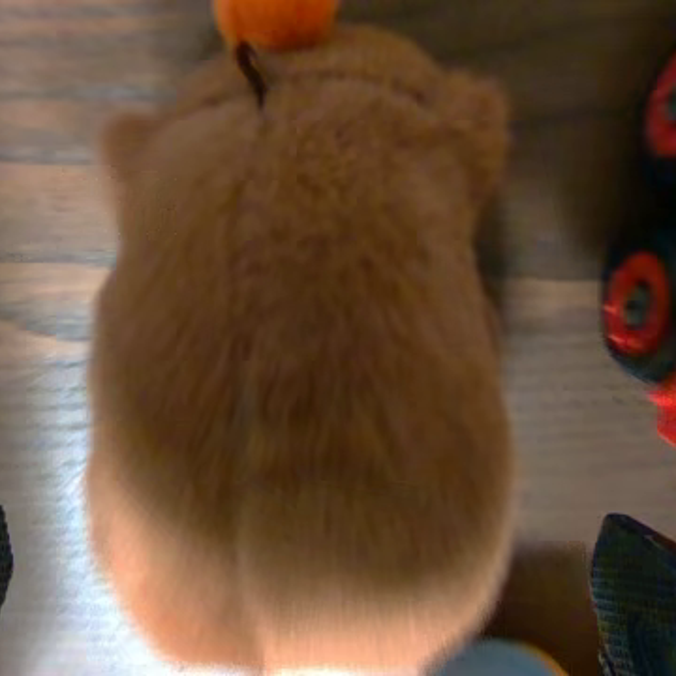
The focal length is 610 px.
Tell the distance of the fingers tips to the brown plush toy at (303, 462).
22 millimetres.

